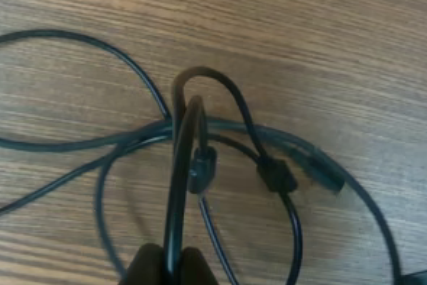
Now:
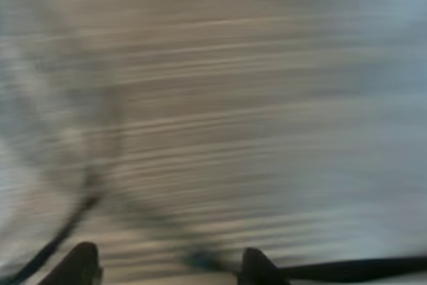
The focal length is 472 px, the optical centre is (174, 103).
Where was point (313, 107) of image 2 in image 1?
[336, 214]
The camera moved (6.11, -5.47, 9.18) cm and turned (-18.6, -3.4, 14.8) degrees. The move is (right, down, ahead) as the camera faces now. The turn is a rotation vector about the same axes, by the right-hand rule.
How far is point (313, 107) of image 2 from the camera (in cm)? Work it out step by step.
Same point in image 1: (336, 214)
Lens distortion: small
Without the rotation = (336, 214) rotated by (18.6, 3.4, -14.8) degrees = (370, 12)
Disparity in y = 12 - 107 = -95 px
Pixels from centre = 12 - 103 = -91 px
Depth = (focal length * move down - pixels from centre * move ahead) / disparity = (472 * (-5.47) - (-91) * 9.18) / (-95) = (-2581.84 - (-835.38)) / (-95) = -1746.46 / (-95) = 18.4 cm
